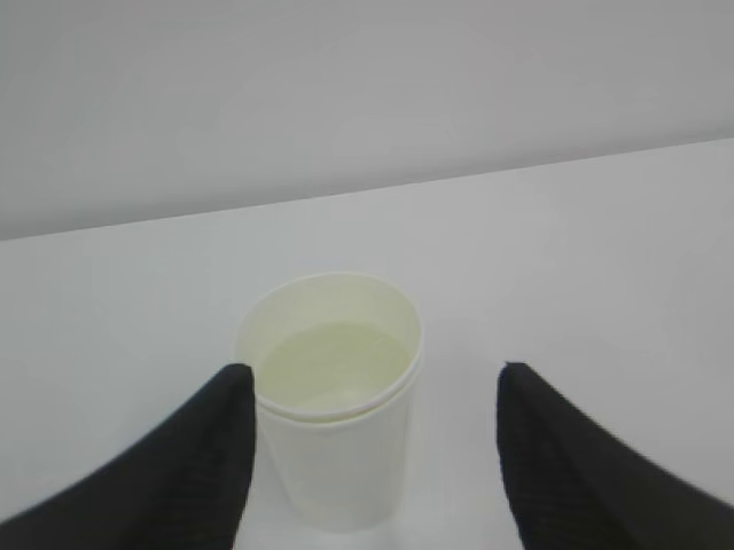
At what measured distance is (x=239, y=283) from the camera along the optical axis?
0.38 metres

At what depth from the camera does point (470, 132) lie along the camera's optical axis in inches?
19.13

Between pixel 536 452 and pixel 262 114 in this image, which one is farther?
pixel 262 114

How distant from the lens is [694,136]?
1.750 feet

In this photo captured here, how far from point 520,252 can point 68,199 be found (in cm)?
35.4

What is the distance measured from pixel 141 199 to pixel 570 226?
13.36 inches

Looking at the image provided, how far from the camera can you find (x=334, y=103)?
446mm

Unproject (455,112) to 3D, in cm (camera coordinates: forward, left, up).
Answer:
(47.1, -7.4, 12.0)

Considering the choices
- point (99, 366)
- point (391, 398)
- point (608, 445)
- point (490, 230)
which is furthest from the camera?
point (490, 230)

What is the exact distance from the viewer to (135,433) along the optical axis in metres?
0.28

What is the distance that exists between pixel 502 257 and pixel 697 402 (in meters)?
0.15

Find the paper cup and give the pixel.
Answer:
[334,401]

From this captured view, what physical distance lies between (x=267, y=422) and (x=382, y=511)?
0.08 meters

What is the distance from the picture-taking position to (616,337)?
0.31m

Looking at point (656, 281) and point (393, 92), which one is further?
point (393, 92)

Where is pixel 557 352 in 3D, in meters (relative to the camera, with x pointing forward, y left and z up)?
(0.307, -0.103, -0.052)

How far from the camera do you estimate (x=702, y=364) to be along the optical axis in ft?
0.96

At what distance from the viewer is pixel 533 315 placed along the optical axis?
0.33 m
